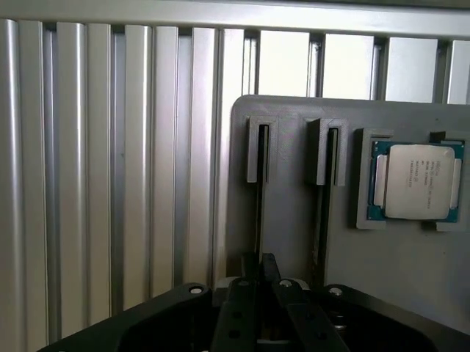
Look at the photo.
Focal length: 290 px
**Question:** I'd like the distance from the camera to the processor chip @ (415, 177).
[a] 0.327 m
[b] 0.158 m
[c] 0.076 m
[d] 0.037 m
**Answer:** b

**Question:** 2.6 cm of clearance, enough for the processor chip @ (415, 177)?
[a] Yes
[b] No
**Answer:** b

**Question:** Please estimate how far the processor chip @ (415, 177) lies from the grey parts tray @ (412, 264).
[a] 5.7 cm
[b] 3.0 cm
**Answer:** a

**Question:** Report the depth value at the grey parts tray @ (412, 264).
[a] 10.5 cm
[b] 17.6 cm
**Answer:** b

